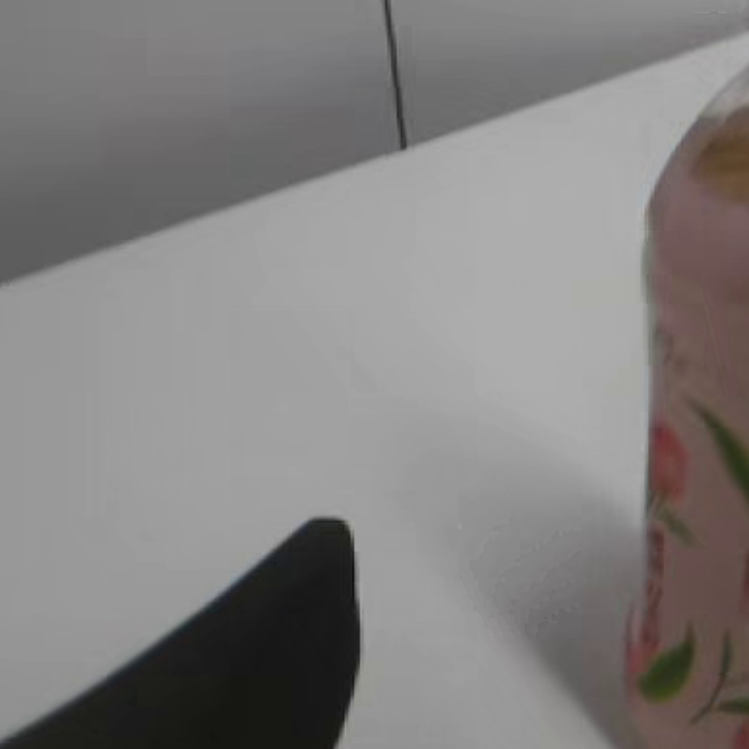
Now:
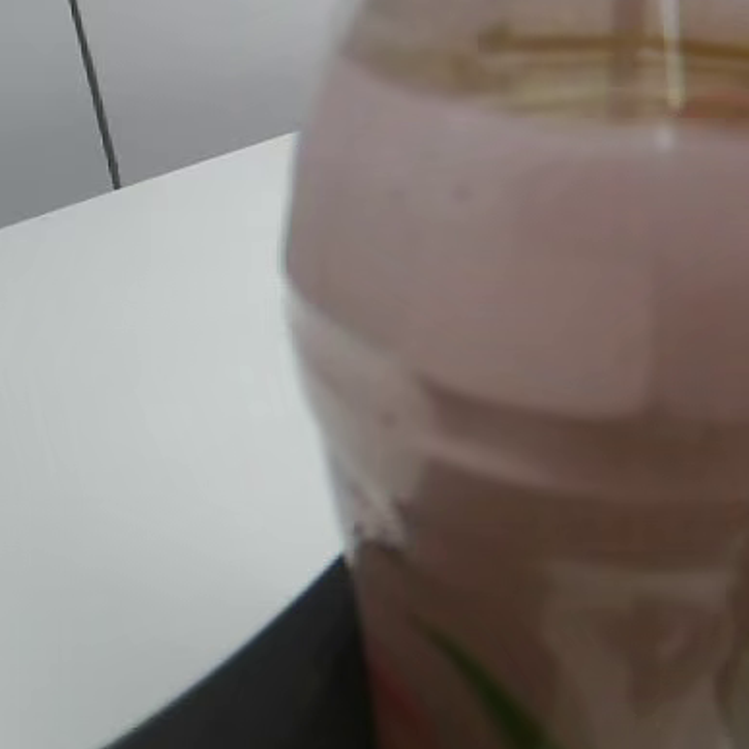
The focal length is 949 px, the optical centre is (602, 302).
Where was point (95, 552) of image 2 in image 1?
[429, 403]
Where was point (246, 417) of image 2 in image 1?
[518, 330]
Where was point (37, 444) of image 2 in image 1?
[387, 332]
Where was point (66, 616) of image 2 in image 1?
[416, 438]
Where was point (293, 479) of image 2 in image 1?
[550, 373]
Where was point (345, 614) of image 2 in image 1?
on the gripper
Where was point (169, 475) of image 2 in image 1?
[470, 361]
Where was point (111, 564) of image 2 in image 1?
[439, 411]
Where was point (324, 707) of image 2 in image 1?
on the gripper
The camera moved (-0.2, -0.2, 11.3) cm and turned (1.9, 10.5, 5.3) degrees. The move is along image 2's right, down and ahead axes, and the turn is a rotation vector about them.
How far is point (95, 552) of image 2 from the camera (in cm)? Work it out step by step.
In image 1: (429, 403)
Lens distortion: small
Without the rotation = (429, 403) rotated by (-1.9, -10.5, -5.3) degrees = (252, 466)
Disparity in x = 252 - 95 = 157 px
Pixels from centre = 252 - 602 = -350 px
Depth = (focal length · move right - pixels from centre · move ahead) / disparity = (949 · (-0.2) - (-350) · 11.3) / 157 = (-189.8 - (-3955)) / 157 = 3765.2 / 157 = 24.0 cm
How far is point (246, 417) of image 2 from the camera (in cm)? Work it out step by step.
In image 1: (518, 330)
Lens distortion: small
Without the rotation = (518, 330) rotated by (-1.9, -10.5, -5.3) degrees = (342, 379)
Disparity in x = 342 - 246 = 96 px
Pixels from centre = 342 - 602 = -260 px
Depth = (focal length · move right - pixels from centre · move ahead) / disparity = (949 · (-0.2) - (-260) · 11.3) / 96 = (-189.8 - (-2938)) / 96 = 2748.2 / 96 = 28.6 cm
